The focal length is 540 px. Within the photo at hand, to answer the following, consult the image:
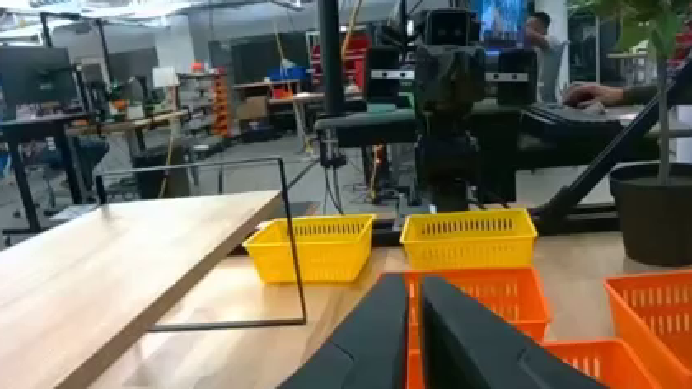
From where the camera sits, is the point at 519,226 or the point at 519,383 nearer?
the point at 519,383

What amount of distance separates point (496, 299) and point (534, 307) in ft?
0.17

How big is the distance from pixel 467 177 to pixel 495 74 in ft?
0.64

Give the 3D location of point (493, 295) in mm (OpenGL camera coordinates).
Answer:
(150, -103, -537)

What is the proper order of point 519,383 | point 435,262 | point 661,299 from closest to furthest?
point 519,383
point 661,299
point 435,262

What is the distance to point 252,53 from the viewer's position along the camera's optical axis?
461.6cm

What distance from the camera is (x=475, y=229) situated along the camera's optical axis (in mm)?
693

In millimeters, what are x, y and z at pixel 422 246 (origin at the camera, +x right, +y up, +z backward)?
(91, -62, -631)

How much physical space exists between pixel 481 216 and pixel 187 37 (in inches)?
172.31

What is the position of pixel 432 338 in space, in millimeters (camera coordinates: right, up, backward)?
(14, -24, -87)

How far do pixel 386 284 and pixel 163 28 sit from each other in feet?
16.10

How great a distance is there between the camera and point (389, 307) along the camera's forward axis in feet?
0.28

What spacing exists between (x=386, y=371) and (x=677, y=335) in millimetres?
502

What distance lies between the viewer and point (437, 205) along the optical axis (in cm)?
77.0

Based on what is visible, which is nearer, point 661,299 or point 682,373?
point 682,373

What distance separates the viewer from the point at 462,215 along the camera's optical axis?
699mm

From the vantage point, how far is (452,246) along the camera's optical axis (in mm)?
627

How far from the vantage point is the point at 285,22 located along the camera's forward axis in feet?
14.97

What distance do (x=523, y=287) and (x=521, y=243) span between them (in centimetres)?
9.7

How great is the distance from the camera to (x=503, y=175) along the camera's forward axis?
1.08 m

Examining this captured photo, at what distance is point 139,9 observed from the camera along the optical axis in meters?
4.48

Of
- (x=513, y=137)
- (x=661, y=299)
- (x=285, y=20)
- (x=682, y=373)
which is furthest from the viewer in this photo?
(x=285, y=20)

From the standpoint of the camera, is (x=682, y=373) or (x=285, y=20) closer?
(x=682, y=373)
